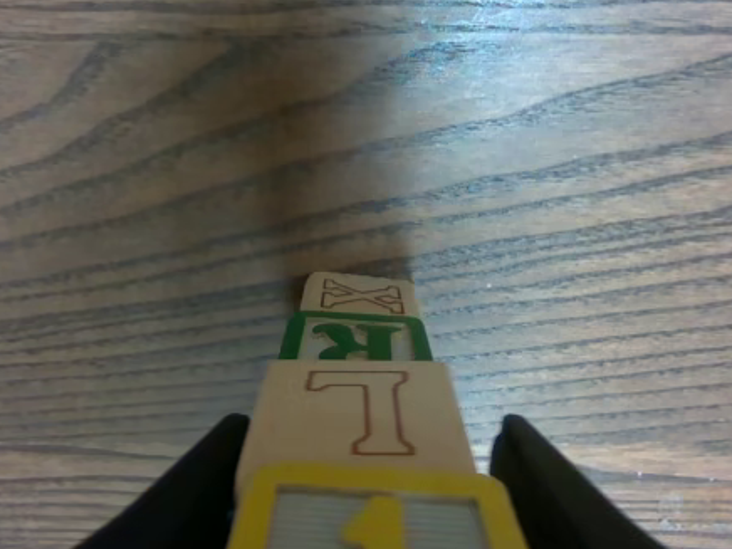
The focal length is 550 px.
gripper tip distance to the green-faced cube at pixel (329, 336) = 2 centimeters.
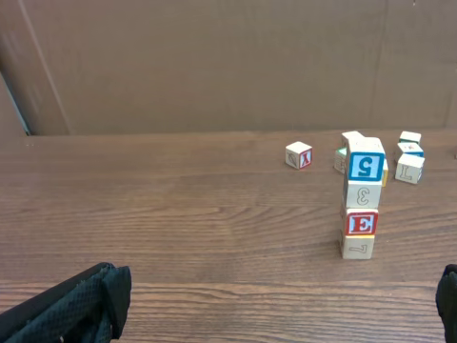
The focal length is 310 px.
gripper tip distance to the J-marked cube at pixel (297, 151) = 38 centimeters.
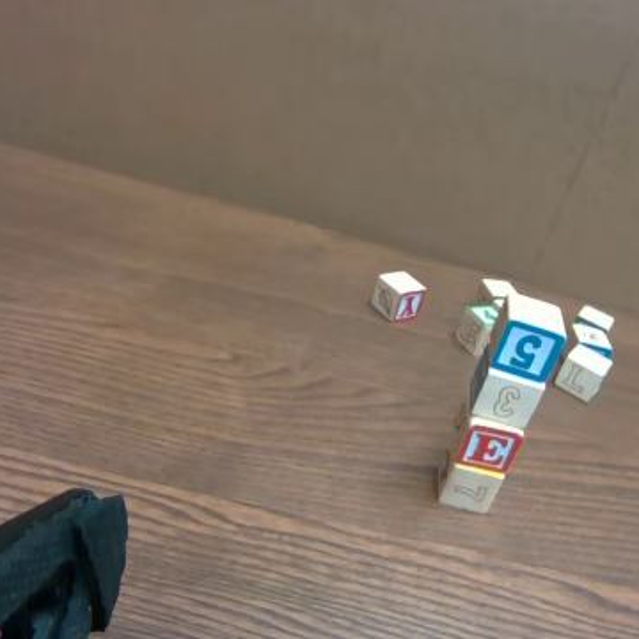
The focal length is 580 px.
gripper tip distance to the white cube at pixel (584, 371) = 39 centimeters.
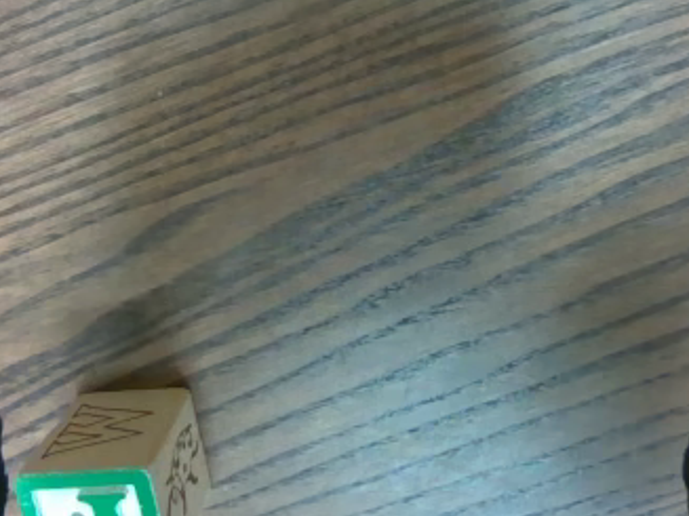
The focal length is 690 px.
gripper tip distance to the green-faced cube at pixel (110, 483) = 7 centimeters.
